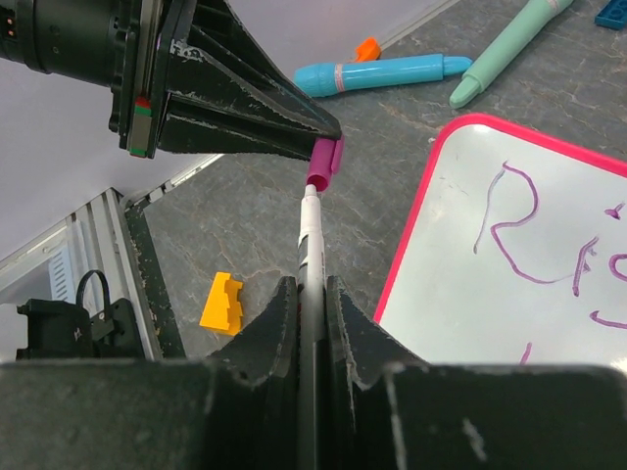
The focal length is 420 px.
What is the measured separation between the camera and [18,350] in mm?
363

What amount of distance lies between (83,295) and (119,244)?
83 millimetres

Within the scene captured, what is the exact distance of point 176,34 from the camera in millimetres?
168

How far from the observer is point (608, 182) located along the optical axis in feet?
0.62

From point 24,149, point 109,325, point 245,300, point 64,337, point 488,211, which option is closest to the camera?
point 488,211

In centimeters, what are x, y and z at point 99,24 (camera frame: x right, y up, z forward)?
(-9.0, 8.9, 17.9)

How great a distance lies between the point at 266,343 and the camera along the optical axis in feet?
0.28

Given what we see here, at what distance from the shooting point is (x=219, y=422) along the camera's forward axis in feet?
0.10

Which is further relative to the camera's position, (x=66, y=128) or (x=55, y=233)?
(x=55, y=233)

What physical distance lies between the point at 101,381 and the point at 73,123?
0.65 metres

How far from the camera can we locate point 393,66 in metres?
0.55

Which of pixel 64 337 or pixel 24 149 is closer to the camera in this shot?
pixel 64 337

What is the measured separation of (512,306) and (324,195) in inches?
12.73

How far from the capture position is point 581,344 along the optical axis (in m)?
0.21

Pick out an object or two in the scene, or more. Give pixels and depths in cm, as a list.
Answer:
- white marker (306,240): 15.7 cm

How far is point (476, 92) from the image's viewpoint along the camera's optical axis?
0.50 m

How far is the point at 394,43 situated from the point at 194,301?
0.46m

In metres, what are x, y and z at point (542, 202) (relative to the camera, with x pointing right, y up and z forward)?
(0.115, 0.017, 0.210)
